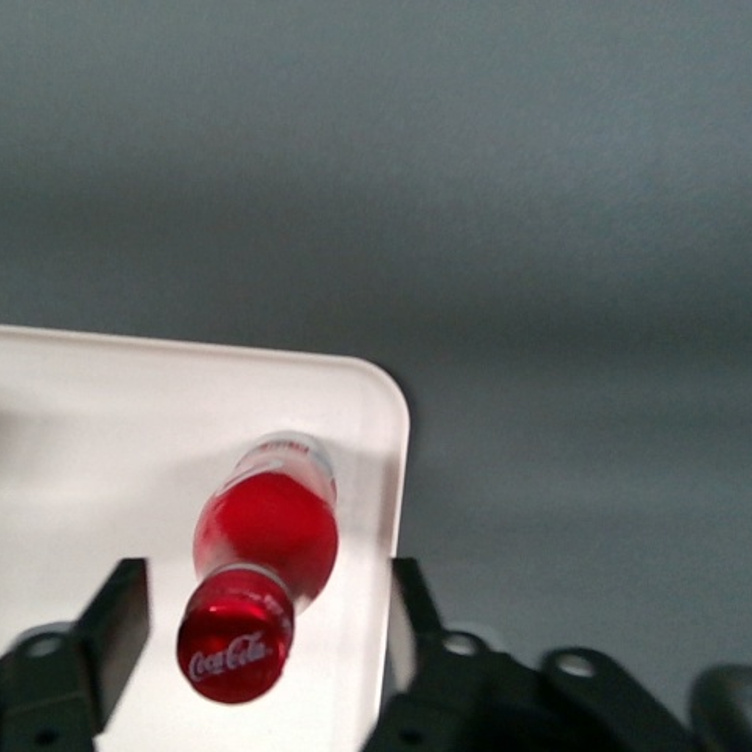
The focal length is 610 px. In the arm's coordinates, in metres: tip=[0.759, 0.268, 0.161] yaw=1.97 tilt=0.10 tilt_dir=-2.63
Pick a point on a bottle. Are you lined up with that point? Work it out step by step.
Bottle: pixel (262, 549)
Where the gripper would land: (260, 584)
Offset right in the picture ≈ -0.001 m
Offset up in the picture ≈ 0.002 m
Picture right, in the arm's axes = (cos(yaw), sin(yaw)) = (cos(1.97), sin(1.97)) = (-0.389, 0.921)
Picture up, in the arm's axes = (-sin(yaw), cos(yaw)) = (-0.921, -0.389)
Move = offset right × picture right + offset up × picture up = -0.001 × (-0.389, 0.921) + 0.002 × (-0.921, -0.389) = (-0.001, -0.002) m
Target = tip + move = (0.759, 0.268) + (-0.001, -0.002) = (0.758, 0.266) m
Distance to move = √((-0.001)² + (-0.002)²) = 0.002 m
Lined up (within 0.02 m)? 0.002 < 0.02, so yes
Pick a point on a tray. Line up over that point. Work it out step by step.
Tray: pixel (72, 453)
Where the gripper would land: (260, 584)
Offset right in the picture ≈ -0.112 m
Offset up in the picture ≈ 0.010 m
Picture right, in the arm's axes = (cos(yaw), sin(yaw)) = (cos(1.97), sin(1.97)) = (-0.389, 0.921)
Picture up, in the arm's axes = (-sin(yaw), cos(yaw)) = (-0.921, -0.389)
Move = offset right × picture right + offset up × picture up = -0.112 × (-0.389, 0.921) + 0.010 × (-0.921, -0.389) = (0.034, -0.107) m
Target = tip + move = (0.759, 0.268) + (0.034, -0.107) = (0.793, 0.161) m
Distance to move = √(0.034² + (-0.107)²) = 0.112 m
Lined up to begin with (within 0.02 m)? 0.112 ≥ 0.02, so no
